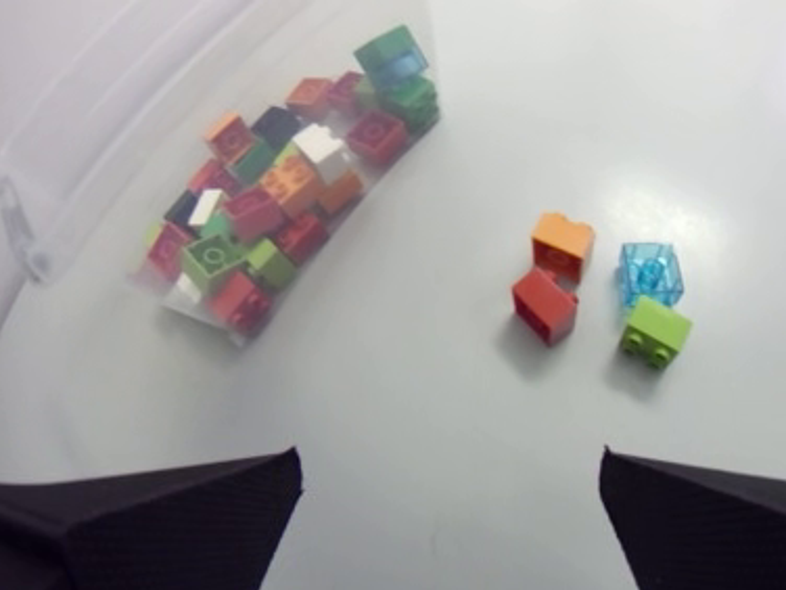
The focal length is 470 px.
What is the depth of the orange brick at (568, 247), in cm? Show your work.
Real size ≈ 3.3 cm
Opposite edges: (533, 233), (589, 256)
Apparent size = √((589 - 533)² + (256 - 233)²) = 61 px
Depth = focal length × real size / apparent size = 470 × 3.3 / 61 = 25.4 cm
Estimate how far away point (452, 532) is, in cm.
24.2
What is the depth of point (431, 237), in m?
0.30
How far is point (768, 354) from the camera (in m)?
0.24
